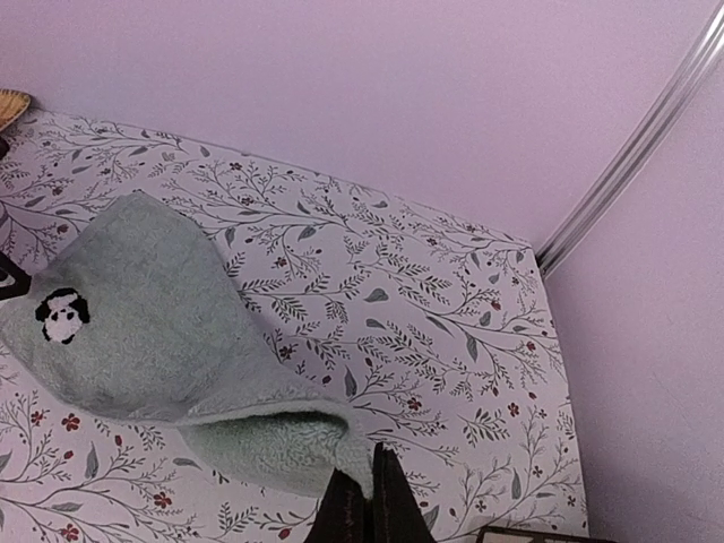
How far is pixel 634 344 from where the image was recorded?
16.00 inches

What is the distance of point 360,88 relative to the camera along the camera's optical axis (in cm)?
46.2

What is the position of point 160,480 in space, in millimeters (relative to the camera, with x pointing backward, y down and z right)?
(-250, 171, -164)

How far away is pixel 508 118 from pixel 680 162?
254 mm

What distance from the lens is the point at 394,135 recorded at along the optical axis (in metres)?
0.51

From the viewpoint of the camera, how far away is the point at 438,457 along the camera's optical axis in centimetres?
34.0

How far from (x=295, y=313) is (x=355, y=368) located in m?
0.08

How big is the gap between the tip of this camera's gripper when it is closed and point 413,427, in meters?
0.28

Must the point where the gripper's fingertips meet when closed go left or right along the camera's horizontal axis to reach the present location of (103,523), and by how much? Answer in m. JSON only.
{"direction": "left", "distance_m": 0.205}

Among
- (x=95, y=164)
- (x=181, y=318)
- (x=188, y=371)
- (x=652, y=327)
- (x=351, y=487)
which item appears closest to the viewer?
(x=351, y=487)

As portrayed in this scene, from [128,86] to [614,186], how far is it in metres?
0.75

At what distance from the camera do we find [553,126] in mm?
469

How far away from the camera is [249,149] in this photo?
1.768 feet

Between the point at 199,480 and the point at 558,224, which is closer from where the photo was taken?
the point at 199,480

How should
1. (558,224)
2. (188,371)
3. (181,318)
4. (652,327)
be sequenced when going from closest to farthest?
1. (188,371)
2. (181,318)
3. (652,327)
4. (558,224)

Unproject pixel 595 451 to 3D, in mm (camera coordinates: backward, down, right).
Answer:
(-392, 233, 296)

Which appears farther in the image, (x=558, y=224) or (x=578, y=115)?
(x=558, y=224)

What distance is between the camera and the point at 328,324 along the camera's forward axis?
0.40 meters

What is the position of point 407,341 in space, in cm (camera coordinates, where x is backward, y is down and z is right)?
(-41.9, 8.0, 4.9)

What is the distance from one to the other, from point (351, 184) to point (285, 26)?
0.818ft

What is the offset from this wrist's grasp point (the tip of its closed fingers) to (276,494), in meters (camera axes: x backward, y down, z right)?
(-0.181, 0.134, -0.073)

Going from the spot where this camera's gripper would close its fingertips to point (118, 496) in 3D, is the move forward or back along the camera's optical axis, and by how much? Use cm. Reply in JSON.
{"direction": "forward", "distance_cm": 13.4}

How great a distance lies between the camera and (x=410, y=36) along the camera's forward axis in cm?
40.5

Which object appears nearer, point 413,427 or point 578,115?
point 413,427

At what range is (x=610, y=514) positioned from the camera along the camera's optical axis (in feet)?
1.08

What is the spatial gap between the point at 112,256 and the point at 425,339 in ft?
1.20

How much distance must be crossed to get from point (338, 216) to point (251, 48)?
25.5cm
